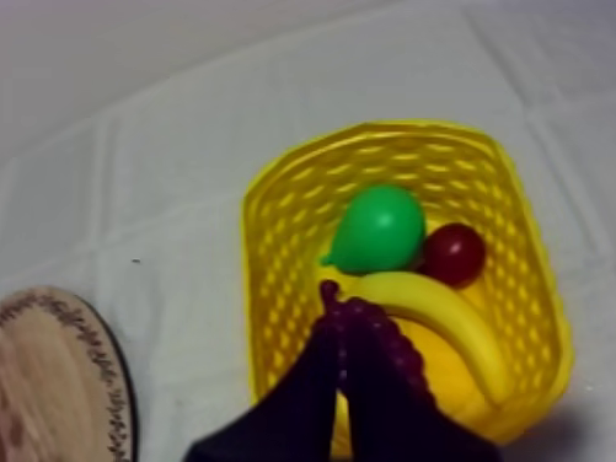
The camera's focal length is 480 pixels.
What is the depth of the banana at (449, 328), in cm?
35.2
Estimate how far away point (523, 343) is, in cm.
30.6
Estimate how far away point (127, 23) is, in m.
0.522
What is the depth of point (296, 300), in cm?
34.2
